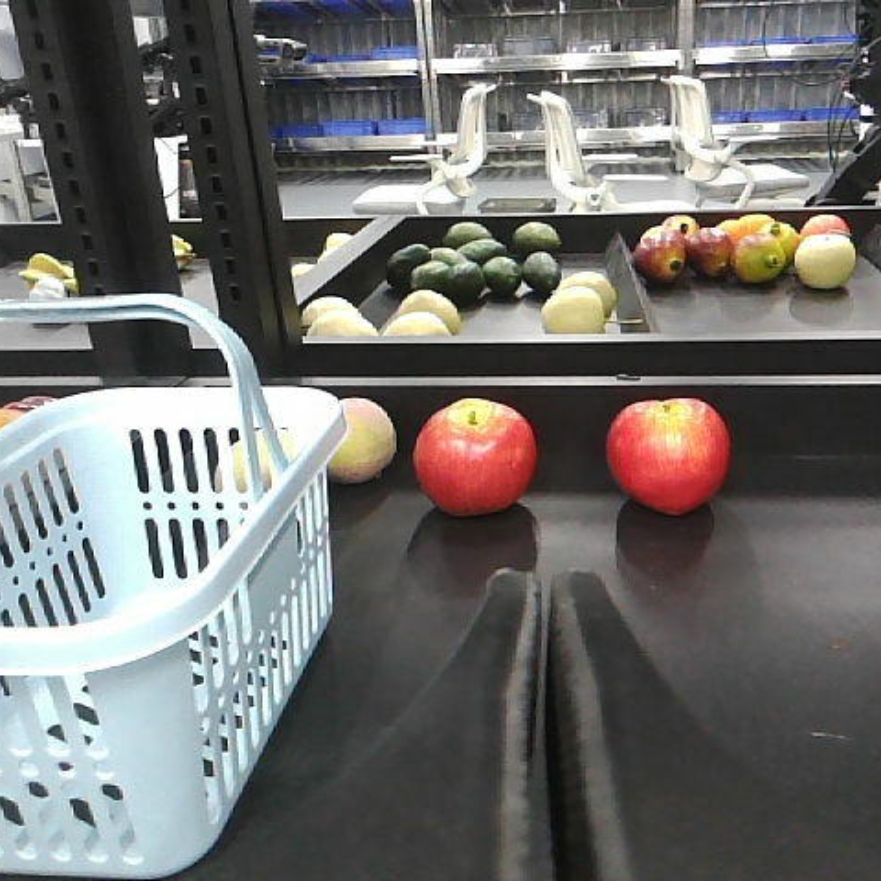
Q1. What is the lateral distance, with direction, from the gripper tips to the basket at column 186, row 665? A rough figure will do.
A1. Around 15cm left.

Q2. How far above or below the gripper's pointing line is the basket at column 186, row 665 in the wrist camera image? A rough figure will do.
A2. Target offset 16cm down.

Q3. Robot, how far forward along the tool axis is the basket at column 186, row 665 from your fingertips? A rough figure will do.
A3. Still 22cm.

